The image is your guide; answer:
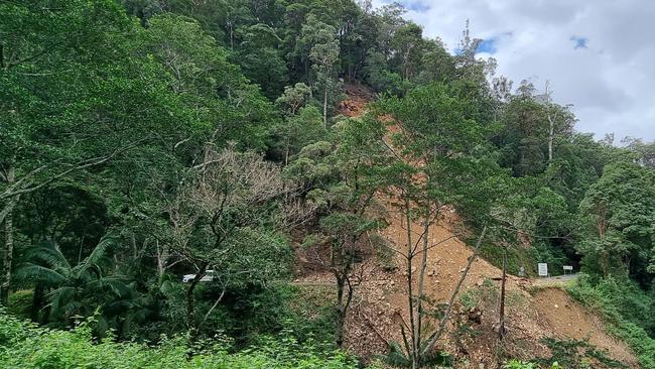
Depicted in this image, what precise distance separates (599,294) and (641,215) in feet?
23.0

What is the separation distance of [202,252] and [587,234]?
12181mm

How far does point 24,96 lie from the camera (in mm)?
9211

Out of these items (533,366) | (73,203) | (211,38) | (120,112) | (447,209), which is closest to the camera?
(533,366)

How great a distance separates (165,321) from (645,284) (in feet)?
89.4

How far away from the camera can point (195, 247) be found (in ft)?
40.3

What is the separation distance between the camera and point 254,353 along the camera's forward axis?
632 centimetres

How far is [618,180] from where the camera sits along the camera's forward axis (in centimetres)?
2553

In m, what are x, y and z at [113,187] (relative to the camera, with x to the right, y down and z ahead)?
(-7.06, 0.08, 13.66)

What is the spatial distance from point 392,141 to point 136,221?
7.49m

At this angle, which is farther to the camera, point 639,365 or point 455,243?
point 455,243

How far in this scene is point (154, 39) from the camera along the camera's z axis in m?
16.7

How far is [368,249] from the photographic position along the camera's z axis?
18469mm

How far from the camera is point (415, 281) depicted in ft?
60.9

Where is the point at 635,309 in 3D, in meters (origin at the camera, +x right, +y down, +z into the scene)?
(15.73, 6.36, 21.17)

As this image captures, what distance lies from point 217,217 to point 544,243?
83.2 feet

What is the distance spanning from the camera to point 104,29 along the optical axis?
11320 mm

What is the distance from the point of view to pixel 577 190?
3281cm

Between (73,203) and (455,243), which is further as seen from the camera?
(455,243)

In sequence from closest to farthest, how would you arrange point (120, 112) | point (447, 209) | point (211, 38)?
point (120, 112) → point (447, 209) → point (211, 38)

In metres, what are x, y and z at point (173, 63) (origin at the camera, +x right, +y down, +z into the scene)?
(-6.34, -5.01, 17.11)

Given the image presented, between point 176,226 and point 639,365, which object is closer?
point 176,226

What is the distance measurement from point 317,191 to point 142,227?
6.98 metres
